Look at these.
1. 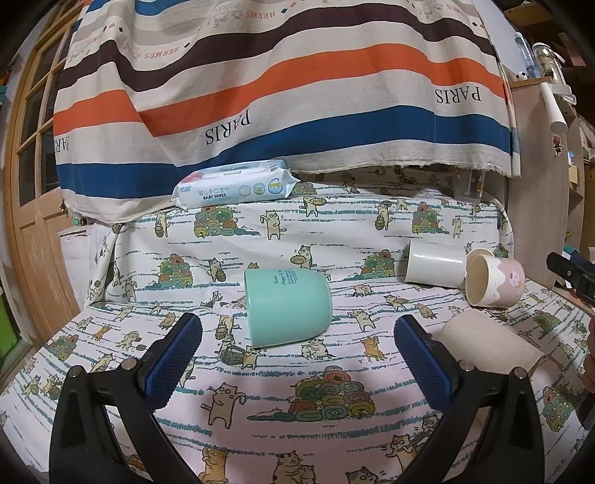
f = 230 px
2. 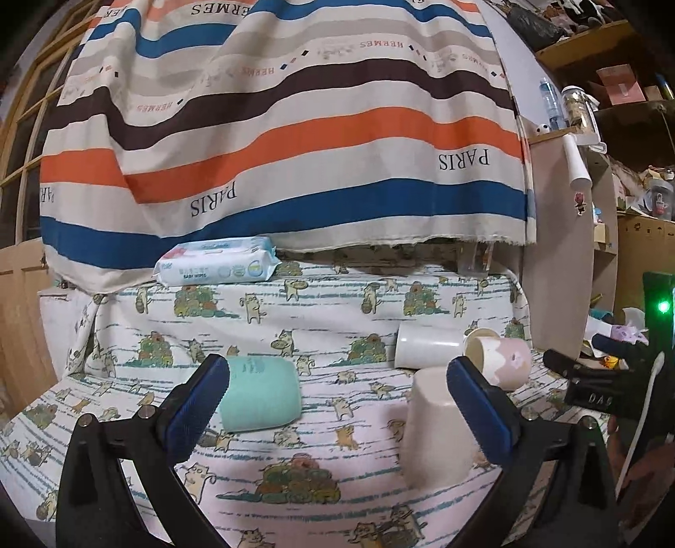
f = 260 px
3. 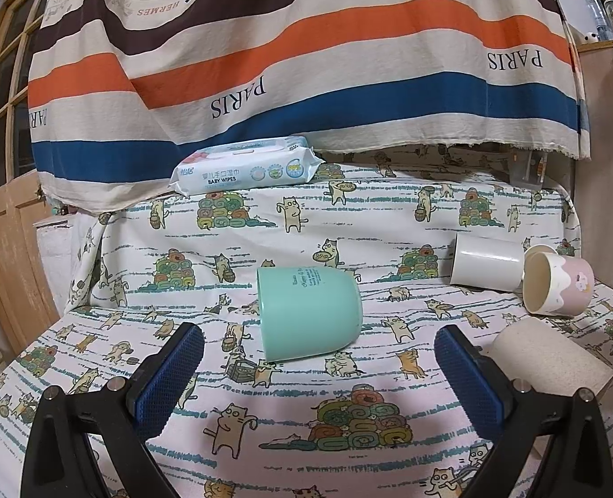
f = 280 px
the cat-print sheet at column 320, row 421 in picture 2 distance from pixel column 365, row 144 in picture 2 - 44.2 cm
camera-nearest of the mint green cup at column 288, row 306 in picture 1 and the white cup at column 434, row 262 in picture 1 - The mint green cup
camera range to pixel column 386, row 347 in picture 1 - 23.6 cm
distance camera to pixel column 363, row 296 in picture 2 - 43.9 cm
